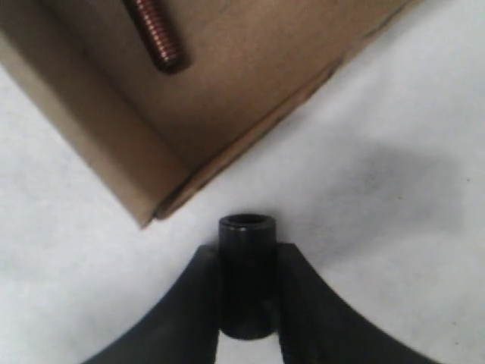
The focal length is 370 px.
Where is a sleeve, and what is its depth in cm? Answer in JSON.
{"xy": [246, 291], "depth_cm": 10.7}
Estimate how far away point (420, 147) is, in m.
0.130
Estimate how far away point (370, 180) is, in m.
0.130
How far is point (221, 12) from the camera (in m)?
0.122
